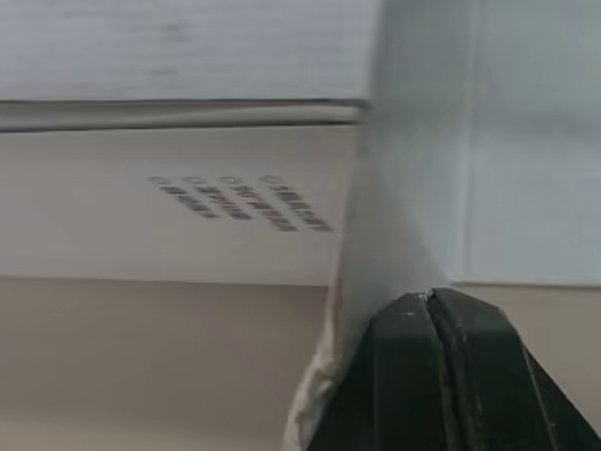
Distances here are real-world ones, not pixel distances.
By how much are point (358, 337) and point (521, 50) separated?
4.77 inches

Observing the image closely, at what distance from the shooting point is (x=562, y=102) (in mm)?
166

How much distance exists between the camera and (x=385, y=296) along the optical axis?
3.70 inches

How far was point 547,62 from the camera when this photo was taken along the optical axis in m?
0.17

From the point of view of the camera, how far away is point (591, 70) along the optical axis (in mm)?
167

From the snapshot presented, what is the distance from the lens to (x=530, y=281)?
0.492 ft

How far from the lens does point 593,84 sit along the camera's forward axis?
16.5 cm

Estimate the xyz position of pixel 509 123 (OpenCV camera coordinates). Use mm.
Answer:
(53, -26, 168)

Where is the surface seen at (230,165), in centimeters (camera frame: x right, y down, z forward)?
(-0.9, -0.8, 9.6)

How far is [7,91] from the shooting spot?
9.2cm

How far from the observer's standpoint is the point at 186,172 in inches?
3.95

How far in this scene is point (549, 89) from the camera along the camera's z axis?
169 millimetres

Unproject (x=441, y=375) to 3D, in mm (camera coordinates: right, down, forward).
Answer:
(15, 16, 68)

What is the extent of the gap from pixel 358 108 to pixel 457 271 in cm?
8.6
